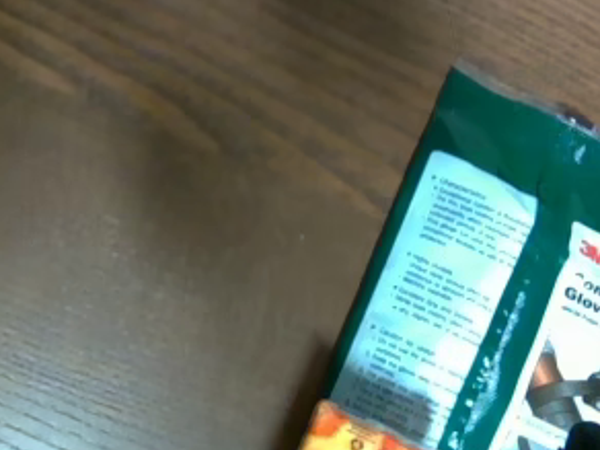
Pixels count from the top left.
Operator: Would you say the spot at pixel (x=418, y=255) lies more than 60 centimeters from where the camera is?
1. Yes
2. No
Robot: 2
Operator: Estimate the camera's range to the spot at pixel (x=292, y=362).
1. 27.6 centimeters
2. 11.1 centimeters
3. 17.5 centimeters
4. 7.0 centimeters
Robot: 1
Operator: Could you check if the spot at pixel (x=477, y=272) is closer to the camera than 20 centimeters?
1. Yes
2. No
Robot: 2
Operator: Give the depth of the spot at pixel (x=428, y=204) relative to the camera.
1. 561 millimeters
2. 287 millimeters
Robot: 2
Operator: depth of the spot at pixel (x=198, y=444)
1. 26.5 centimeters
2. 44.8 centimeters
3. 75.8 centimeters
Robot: 1
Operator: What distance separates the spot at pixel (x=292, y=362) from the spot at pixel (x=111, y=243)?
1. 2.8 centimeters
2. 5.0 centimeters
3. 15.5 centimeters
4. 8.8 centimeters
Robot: 4
